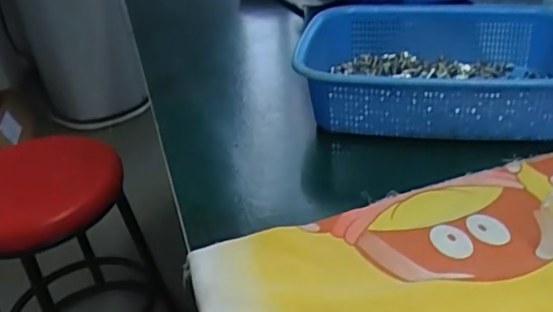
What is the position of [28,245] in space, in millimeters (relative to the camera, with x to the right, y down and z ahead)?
(-439, 160, 1027)

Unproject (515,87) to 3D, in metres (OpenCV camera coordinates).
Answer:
(0.203, -0.058, 0.463)

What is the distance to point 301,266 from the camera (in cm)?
40.2

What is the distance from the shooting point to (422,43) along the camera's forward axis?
2.044ft

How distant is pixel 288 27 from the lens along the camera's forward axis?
92.5 centimetres

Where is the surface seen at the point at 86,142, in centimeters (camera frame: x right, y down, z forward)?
(-44.5, -3.0, 135.6)

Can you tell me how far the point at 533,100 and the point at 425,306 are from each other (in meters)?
0.227

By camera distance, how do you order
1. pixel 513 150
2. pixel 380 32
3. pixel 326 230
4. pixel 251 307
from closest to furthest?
pixel 251 307 → pixel 326 230 → pixel 513 150 → pixel 380 32

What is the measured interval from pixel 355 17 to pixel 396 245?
0.316m

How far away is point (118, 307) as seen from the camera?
1.485m

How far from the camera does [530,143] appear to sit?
1.622 ft

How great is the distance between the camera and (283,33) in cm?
92.7

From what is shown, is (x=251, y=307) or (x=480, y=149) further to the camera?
(x=480, y=149)

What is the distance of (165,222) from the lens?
1693 mm

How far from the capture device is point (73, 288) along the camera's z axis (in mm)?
1557

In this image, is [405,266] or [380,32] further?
[380,32]

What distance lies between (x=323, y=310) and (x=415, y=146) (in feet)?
0.731

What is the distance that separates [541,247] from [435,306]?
0.097 metres

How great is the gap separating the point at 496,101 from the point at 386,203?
138mm

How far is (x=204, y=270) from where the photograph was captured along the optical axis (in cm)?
41.5

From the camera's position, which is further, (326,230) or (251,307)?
(326,230)

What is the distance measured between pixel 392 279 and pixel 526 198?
0.141 metres

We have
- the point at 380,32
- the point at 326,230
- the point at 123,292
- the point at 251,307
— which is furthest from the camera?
the point at 123,292
